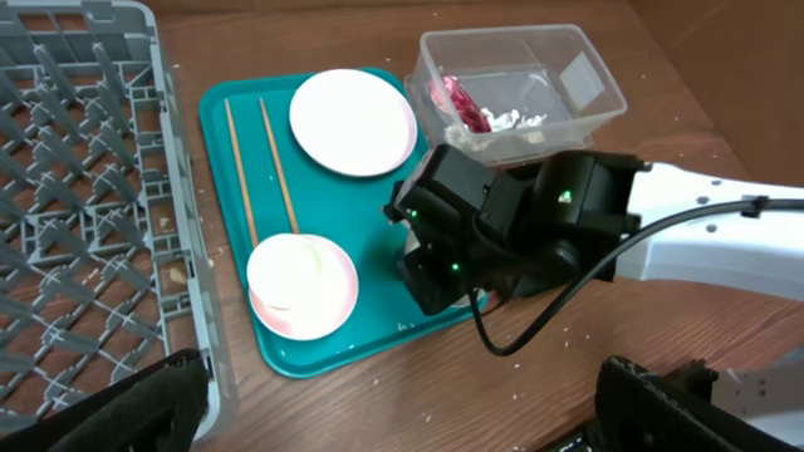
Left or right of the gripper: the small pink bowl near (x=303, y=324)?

Left for the small pink bowl near (x=303, y=324).

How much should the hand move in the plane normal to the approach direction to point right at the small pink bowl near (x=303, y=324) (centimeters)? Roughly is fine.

You'd move 11 cm left and 22 cm down.

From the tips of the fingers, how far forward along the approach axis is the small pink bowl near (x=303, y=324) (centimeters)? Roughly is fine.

28 cm forward.

